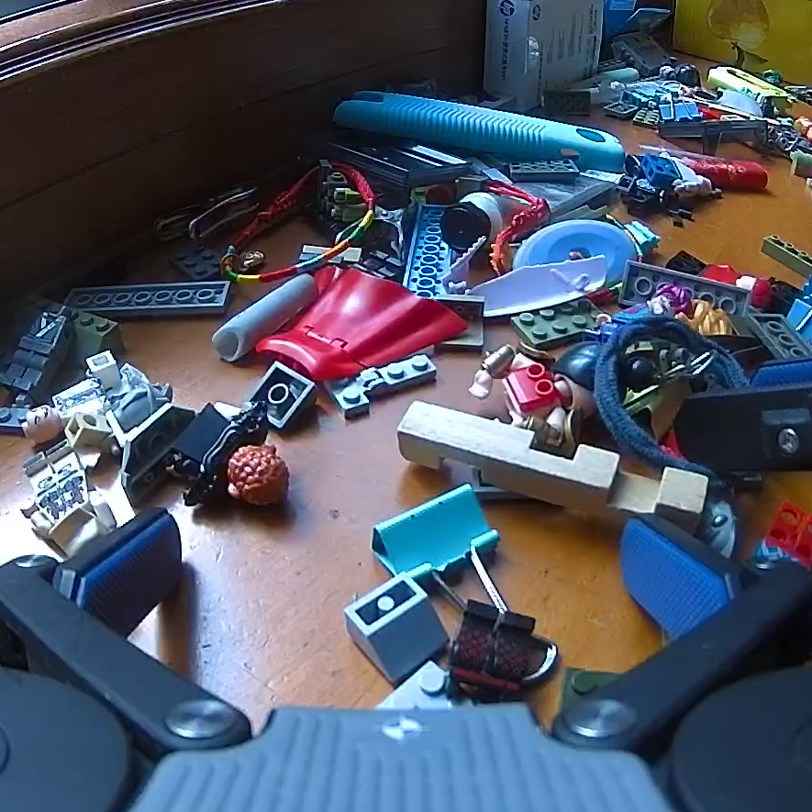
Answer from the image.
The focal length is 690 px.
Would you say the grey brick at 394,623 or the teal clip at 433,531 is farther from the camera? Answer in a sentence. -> When the grey brick at 394,623 and the teal clip at 433,531 are compared by camera distance, the farther is the teal clip.
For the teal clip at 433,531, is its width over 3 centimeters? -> No.
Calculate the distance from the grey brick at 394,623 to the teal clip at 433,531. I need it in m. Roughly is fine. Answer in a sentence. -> Measured in 3D, the distance from the grey brick at 394,623 to the teal clip at 433,531 is 0.03 meters.
